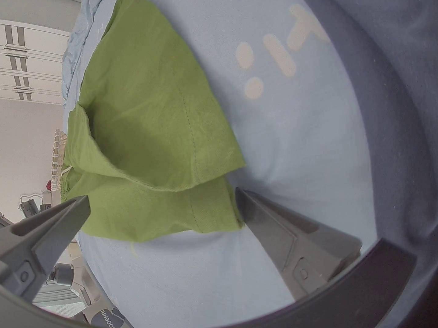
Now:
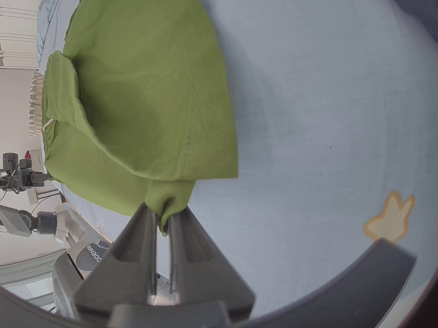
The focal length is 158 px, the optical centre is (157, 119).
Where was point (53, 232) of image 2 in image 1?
[70, 283]
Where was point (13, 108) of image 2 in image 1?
[38, 139]
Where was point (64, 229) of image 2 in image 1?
[80, 282]
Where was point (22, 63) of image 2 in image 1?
[49, 99]
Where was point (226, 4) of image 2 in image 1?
[223, 252]
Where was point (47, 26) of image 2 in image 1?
[70, 77]
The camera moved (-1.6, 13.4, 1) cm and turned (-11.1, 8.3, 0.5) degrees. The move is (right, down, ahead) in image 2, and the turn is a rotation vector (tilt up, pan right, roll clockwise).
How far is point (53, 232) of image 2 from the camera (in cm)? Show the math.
Match in image 1: (70, 283)
Lens distortion: too large to triangulate
Depth by eye ≈ 39.1 cm
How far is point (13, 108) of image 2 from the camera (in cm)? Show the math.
Match in image 1: (38, 139)
Lens distortion: too large to triangulate
Depth by eye ≈ 214.1 cm
